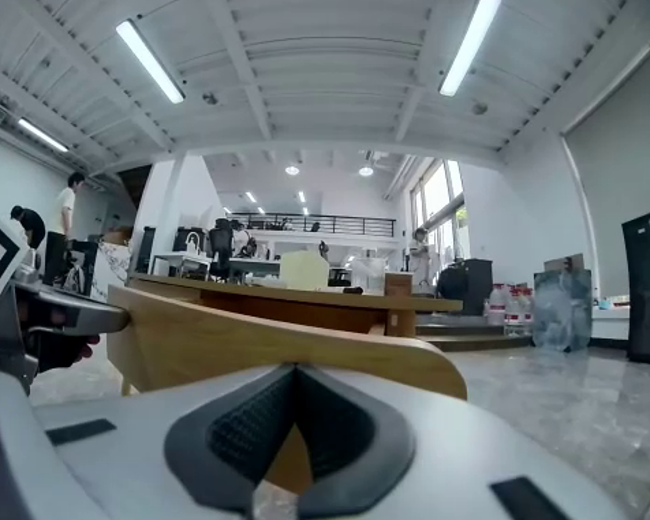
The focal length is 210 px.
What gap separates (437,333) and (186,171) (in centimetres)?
433.3

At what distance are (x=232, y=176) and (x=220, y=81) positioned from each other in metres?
4.739

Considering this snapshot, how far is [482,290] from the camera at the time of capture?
2.841 meters

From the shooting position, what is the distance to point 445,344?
1800 millimetres

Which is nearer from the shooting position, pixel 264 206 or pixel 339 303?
pixel 339 303

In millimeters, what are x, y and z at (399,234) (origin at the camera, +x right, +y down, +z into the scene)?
(2461, -846, 6728)

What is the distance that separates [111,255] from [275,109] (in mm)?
3033

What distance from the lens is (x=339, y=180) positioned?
22.217ft

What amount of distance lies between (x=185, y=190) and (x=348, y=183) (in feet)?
16.995

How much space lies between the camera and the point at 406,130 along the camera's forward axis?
281.8cm

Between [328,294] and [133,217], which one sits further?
[133,217]

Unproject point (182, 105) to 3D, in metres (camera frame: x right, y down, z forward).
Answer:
(-1.993, -2.275, 2.144)

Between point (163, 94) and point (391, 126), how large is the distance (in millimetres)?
3332

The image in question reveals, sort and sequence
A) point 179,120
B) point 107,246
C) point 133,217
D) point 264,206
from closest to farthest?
1. point 107,246
2. point 179,120
3. point 133,217
4. point 264,206

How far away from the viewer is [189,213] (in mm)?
4126

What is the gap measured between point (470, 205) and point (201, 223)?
19.587 ft

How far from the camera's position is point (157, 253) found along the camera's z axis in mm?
2245

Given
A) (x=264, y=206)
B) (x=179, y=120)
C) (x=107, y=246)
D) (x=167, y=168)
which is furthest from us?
(x=264, y=206)

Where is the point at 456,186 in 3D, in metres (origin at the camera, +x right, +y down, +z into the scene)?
(3.429, -1.865, 4.830)

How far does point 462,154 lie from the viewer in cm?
282.5

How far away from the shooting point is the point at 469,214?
3.966 metres

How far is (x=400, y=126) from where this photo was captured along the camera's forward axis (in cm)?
252.6
